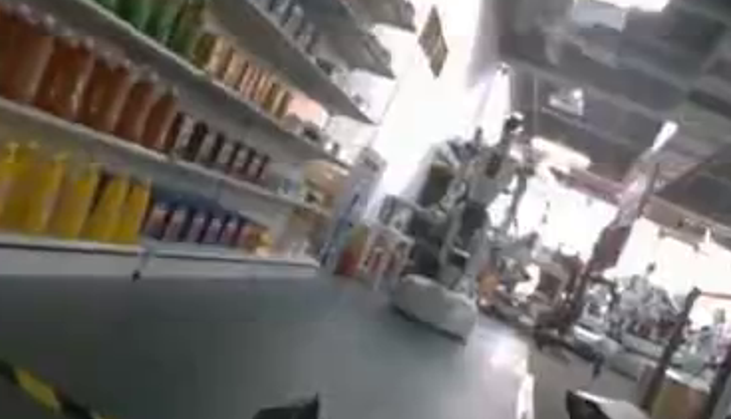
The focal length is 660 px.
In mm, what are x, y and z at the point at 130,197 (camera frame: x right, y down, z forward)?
(-792, -36, 2306)

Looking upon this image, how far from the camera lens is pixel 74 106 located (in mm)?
1908

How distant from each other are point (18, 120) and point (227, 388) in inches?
35.13

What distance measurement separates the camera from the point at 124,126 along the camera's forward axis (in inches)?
87.36

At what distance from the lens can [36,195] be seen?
1.842 metres

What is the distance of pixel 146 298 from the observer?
2185mm

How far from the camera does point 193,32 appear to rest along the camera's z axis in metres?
2.371

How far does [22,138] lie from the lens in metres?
1.849

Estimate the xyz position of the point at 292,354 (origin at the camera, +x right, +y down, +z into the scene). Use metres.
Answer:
(-0.249, 0.508, 2.297)

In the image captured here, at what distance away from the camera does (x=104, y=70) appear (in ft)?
6.710

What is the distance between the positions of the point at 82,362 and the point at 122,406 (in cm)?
19.8

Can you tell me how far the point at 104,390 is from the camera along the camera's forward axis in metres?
1.322

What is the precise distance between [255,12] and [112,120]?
0.759 meters

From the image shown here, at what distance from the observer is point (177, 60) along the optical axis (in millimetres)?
2228

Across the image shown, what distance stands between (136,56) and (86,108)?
0.297m

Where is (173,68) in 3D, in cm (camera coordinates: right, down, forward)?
(-65.2, -47.9, 235.9)

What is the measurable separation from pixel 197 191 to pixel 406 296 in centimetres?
237.6

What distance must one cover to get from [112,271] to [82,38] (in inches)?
32.07
